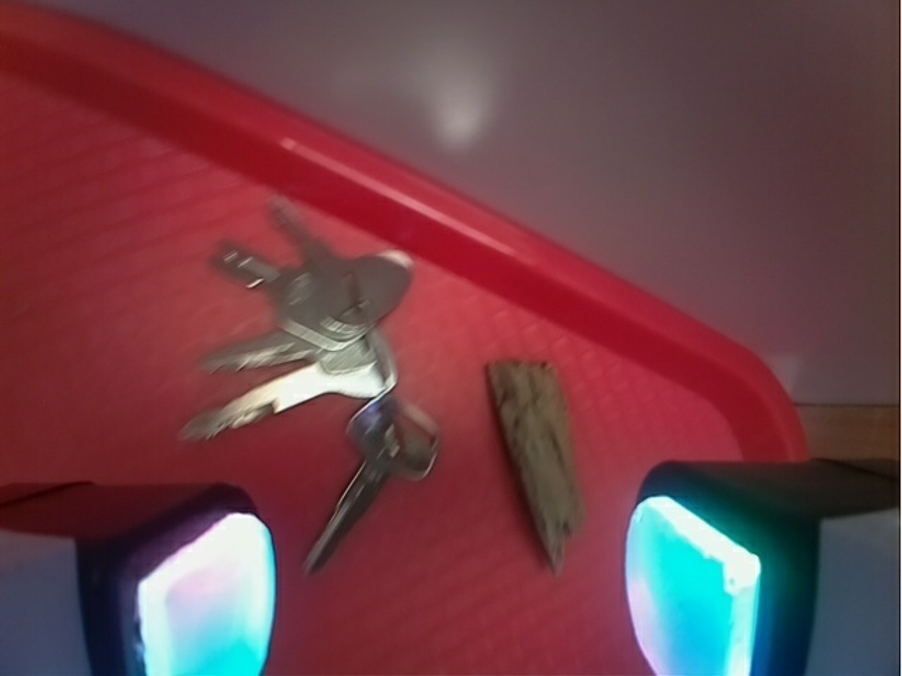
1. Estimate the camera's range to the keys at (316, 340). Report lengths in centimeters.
I'd say 14.7 cm.
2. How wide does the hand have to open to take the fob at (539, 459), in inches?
I'd say 0.8 in.
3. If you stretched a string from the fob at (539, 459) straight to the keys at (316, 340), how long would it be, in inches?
~3.2 in
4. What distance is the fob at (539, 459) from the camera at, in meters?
Roughly 0.147 m.
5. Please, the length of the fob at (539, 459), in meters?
It comes to about 0.062 m.
